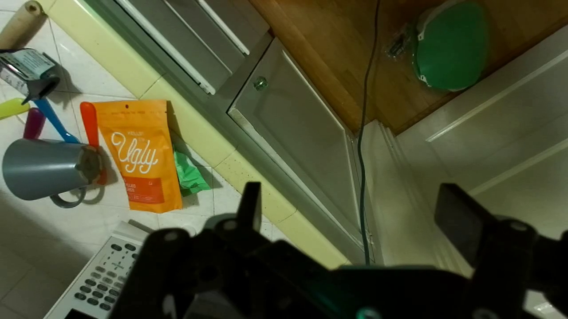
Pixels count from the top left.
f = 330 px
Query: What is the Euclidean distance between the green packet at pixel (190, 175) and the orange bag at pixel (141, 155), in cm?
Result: 7.9
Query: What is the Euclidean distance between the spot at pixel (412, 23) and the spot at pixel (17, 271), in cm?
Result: 133.9
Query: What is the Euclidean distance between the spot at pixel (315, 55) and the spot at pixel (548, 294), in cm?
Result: 126.0
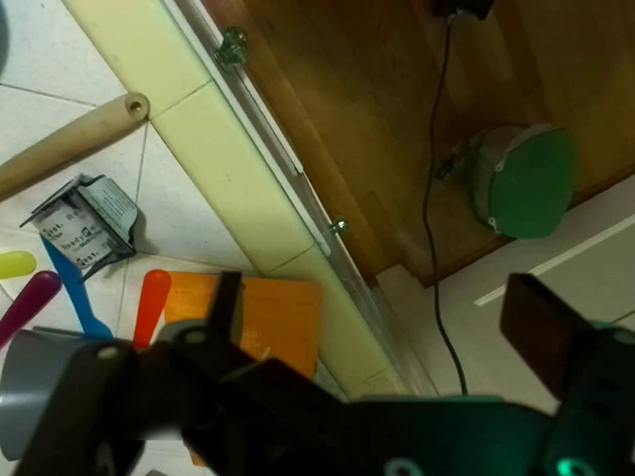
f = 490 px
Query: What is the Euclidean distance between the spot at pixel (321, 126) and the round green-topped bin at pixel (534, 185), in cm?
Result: 51.9
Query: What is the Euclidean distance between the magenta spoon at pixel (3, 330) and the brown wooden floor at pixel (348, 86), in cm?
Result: 101.1
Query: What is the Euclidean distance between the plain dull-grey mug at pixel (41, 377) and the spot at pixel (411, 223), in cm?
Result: 119.0
